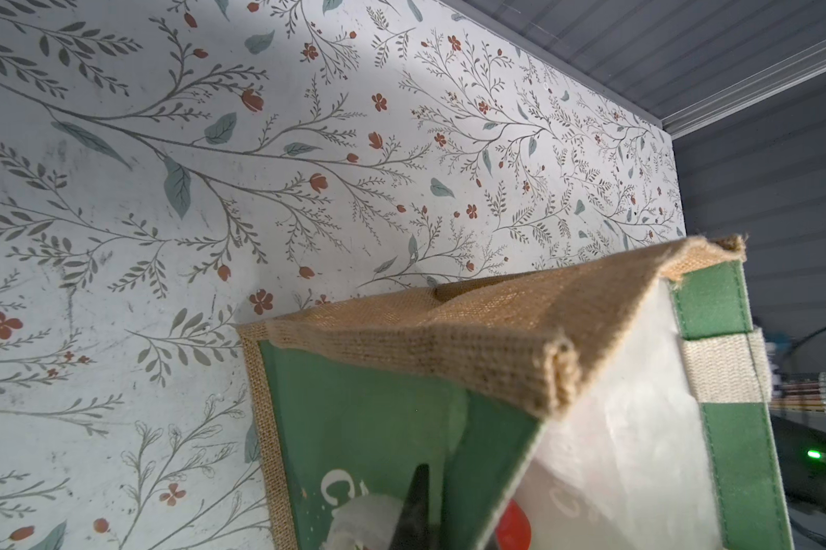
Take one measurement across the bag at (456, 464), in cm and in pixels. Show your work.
Real size ≈ 33.1 cm
Edges: (268, 496), (766, 412)
Size in pixels = √((766 − 268)² + (496 − 412)²) = 505 px
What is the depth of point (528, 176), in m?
0.47
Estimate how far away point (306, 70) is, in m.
0.31
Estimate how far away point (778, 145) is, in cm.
64.4
